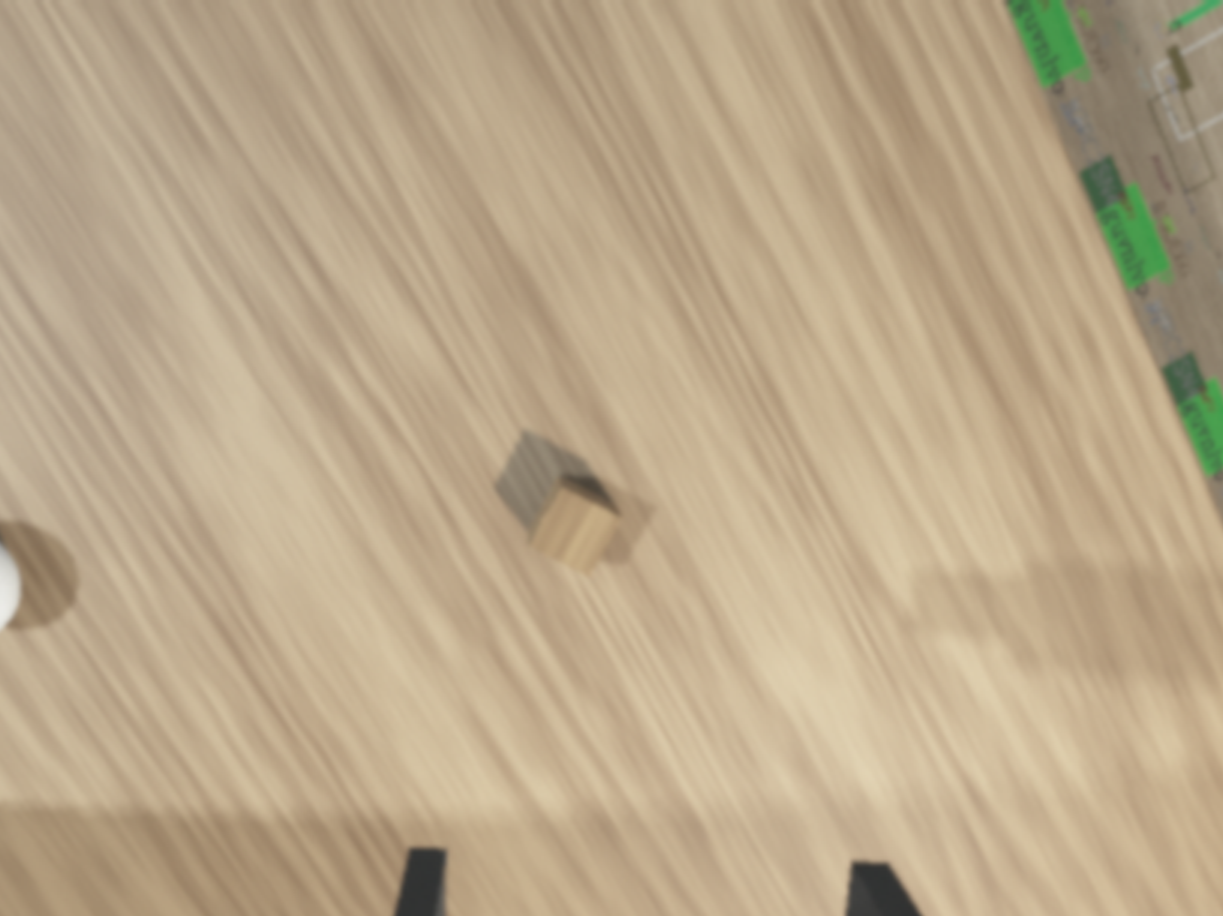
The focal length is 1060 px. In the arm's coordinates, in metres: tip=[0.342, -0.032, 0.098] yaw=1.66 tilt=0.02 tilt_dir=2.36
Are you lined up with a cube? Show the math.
Cube: pixel (572, 527)
Spot straight below the gripper: (571, 568)
Offset right in the image ≈ -0.001 m
Offset up in the image ≈ 0.015 m
Image right, in the arm's axes = (cos(yaw), sin(yaw)) = (cos(1.66), sin(1.66)) = (-0.089, 0.996)
Image up, in the arm's axes = (-sin(yaw), cos(yaw)) = (-0.996, -0.089)
Move = offset right × image right + offset up × image up = -0.001 × (-0.089, 0.996) + 0.015 × (-0.996, -0.089) = (-0.015, -0.002) m
Goal = tip + move = (0.342, -0.032) + (-0.015, -0.002) = (0.327, -0.034) m
Length of the move = √((-0.015)² + (-0.002)²) = 0.015 m
Lined up (within 0.02 m)? 0.015 < 0.02, so yes
